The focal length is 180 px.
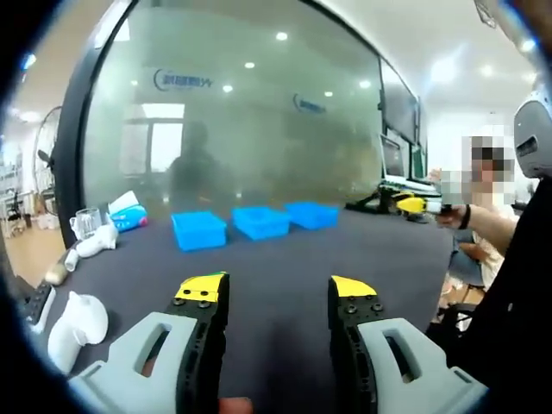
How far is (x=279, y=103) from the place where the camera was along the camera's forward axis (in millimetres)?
759

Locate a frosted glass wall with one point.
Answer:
[241, 121]

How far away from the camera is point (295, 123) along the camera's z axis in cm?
82.5

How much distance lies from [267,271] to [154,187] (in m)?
0.51

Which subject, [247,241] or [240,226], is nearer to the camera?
[247,241]

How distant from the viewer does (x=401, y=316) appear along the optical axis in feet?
0.56

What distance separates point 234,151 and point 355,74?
109.8 cm

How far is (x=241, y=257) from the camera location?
36.1 centimetres

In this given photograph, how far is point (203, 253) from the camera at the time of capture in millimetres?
362

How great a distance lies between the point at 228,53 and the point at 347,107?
79.2cm

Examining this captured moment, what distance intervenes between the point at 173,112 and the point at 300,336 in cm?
71.9

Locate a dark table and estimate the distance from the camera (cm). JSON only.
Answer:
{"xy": [276, 267], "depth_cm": 32.6}

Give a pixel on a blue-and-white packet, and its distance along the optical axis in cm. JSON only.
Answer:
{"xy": [126, 213], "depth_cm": 40.5}

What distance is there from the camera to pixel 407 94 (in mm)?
831

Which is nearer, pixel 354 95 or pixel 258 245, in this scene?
pixel 258 245

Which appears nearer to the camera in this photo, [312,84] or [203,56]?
[203,56]

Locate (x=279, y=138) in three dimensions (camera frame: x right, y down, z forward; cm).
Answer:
(-0.9, -27.9, 79.2)

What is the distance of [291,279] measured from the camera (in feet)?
0.94

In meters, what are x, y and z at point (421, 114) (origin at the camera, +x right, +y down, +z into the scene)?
(1.095, -0.678, 1.006)

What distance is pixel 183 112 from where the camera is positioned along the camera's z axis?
0.54 metres
